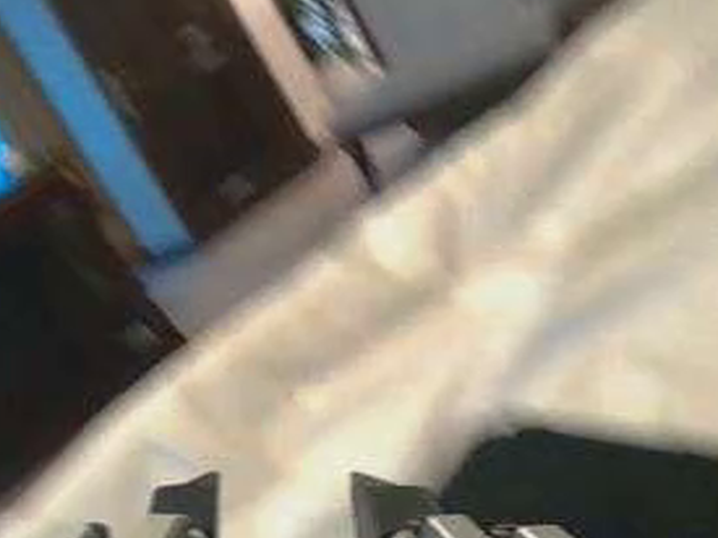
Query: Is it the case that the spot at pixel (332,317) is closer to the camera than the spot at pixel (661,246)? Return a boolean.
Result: False
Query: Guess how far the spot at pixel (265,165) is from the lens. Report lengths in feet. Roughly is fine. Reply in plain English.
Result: From the lens, the spot at pixel (265,165) is about 16 ft away.
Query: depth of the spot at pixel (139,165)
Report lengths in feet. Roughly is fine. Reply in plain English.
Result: The distance from the camera to the spot at pixel (139,165) comes out to 15 ft.
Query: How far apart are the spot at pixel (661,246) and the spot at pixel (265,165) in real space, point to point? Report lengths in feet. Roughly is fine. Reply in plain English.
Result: The actual distance between the spot at pixel (661,246) and the spot at pixel (265,165) is close to 15 ft.
